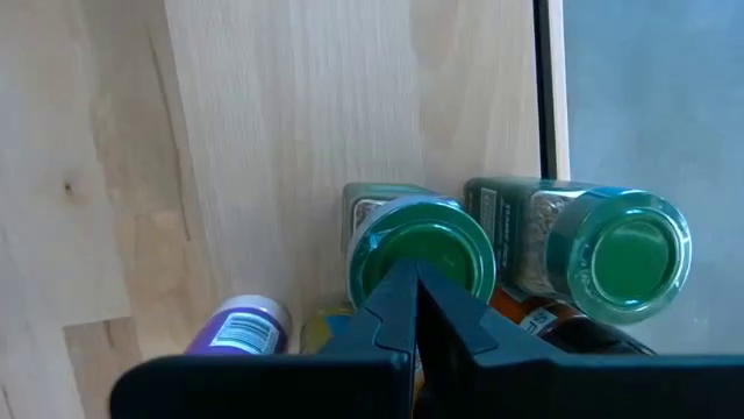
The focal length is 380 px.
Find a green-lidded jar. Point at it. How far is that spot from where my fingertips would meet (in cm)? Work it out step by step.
Where the fingertips would meet: at (415, 274), depth ≈ 10.9 cm
Green-lidded jar: at (420, 227), depth ≈ 10.6 cm
Forward = object depth - fingertip depth = 10.6 - 10.9 = -0.3 cm
Right of the fingertips ≈ 0.1 cm
Down from the fingertips ≈ -1.4 cm
Distance = sqrt(forward^2 + right^2 + down^2) = sqrt((-0.3)^2 + 0.1^2 + (-1.4)^2) = 1.4 cm
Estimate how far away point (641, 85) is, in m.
1.100
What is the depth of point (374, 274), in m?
0.107
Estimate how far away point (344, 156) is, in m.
0.206
